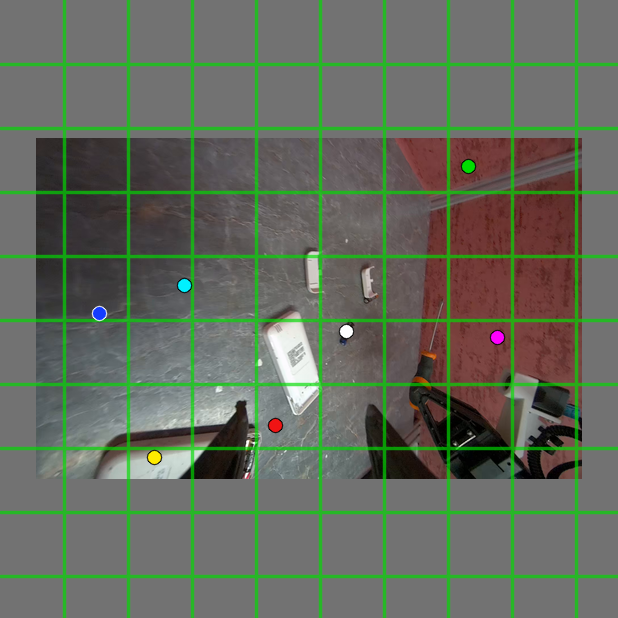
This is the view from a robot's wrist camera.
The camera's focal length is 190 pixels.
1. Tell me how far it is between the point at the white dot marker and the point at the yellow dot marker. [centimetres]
27.9 centimetres.
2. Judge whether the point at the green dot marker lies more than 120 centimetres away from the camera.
Nope.
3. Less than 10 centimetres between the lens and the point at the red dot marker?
Nope.
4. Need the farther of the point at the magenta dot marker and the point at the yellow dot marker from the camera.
The point at the magenta dot marker.
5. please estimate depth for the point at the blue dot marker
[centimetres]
13.9 centimetres.
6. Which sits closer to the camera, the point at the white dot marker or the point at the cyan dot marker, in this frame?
The point at the cyan dot marker.
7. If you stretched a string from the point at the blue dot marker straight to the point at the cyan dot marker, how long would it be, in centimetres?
5.7 centimetres.
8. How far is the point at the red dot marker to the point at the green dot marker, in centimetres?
78.0 centimetres.
